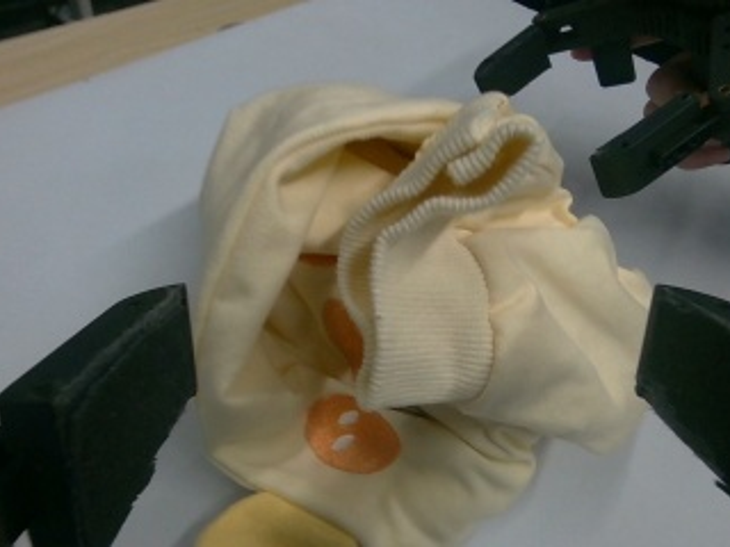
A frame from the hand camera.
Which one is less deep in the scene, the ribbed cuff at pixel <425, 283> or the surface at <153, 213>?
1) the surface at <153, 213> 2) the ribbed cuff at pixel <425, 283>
2)
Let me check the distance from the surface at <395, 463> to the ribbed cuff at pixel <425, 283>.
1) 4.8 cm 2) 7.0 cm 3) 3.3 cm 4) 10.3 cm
2)
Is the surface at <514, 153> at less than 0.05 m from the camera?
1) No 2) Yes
1)
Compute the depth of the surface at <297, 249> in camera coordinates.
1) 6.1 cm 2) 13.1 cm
2)
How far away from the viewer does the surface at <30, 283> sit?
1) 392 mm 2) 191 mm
2)
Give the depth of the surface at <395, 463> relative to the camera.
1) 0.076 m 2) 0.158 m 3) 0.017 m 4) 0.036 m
2)
